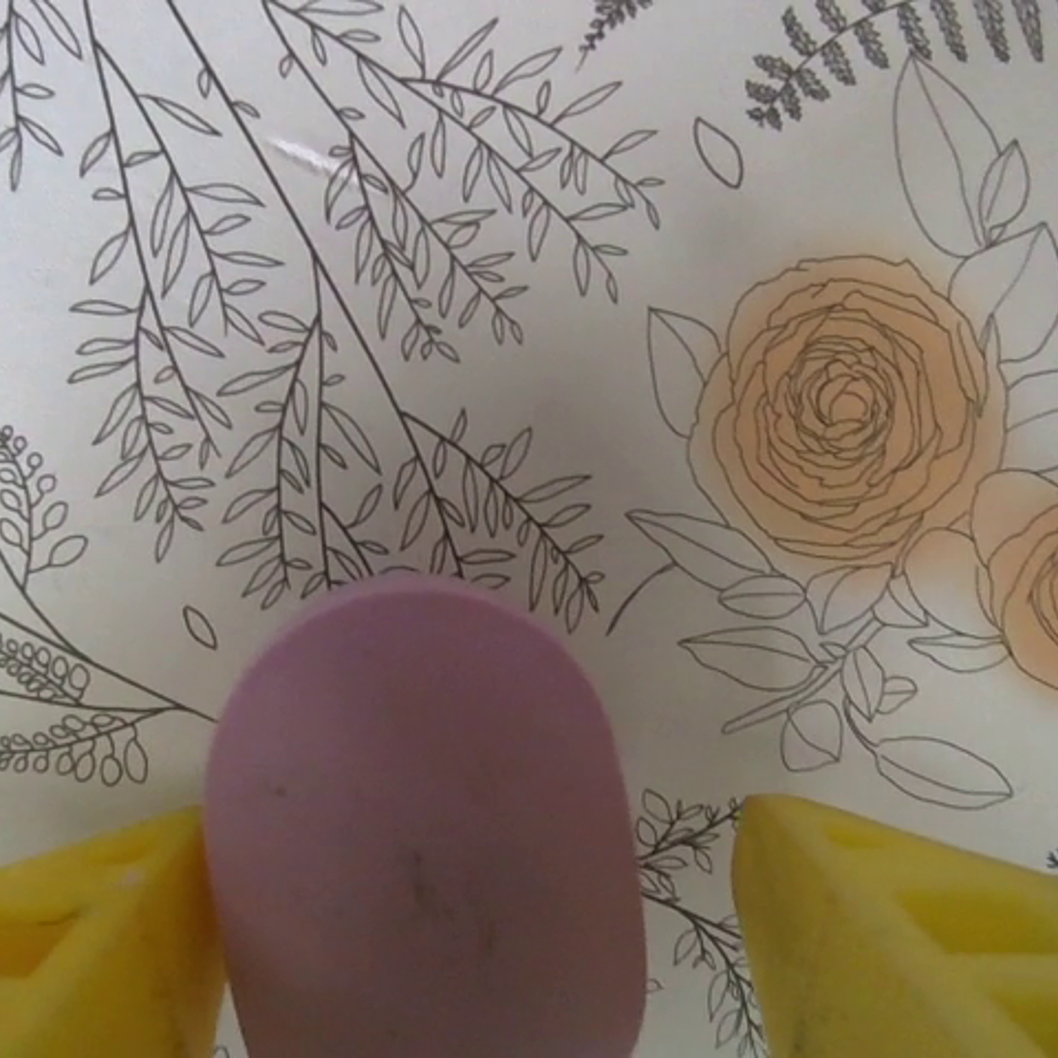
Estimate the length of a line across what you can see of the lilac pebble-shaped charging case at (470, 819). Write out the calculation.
True size ≈ 3.9 cm
Edges: (206, 819), (629, 819)
Size in the image = 629 - 206 = 423 px
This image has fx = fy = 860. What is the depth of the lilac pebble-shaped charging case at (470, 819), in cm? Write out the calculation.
Distance from the camera = focal length · true size / size in the image = 860 · 3.9 / 423 = 7.9 cm
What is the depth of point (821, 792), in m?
0.111
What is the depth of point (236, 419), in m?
0.100
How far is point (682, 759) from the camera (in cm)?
10.8
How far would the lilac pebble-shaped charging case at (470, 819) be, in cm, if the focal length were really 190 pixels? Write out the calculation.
Distance from the camera = focal length · true size / size in the image = 190 · 3.9 / 423 = 1.8 cm
